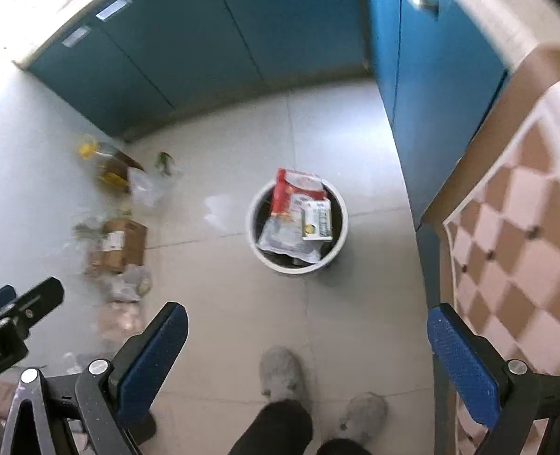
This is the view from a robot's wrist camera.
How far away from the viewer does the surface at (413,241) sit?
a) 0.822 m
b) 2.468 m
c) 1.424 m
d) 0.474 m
a
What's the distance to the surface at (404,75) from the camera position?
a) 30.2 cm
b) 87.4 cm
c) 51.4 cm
c
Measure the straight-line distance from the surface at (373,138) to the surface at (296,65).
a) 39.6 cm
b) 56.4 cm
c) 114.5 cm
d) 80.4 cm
a
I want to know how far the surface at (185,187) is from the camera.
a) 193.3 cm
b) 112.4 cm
b
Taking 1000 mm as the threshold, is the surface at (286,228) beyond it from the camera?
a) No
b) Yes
a
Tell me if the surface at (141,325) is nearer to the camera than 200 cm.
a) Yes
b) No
a
